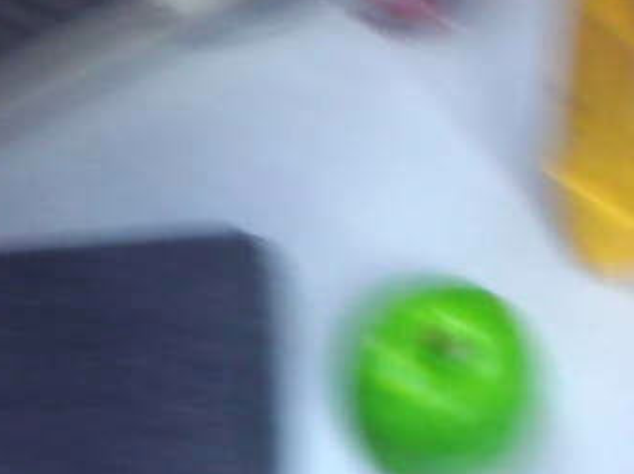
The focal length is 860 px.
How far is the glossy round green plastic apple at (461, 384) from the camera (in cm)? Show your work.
Actual span ~ 6.3 cm
Endpoints: (355, 384), (530, 384)
Span in the image = 530 - 355 = 175 px
Depth = focal length * actual span / span in the image = 860 * 6.3 / 175 = 31.0 cm
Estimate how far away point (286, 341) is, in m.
0.379
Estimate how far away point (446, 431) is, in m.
0.295
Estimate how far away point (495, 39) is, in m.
0.471
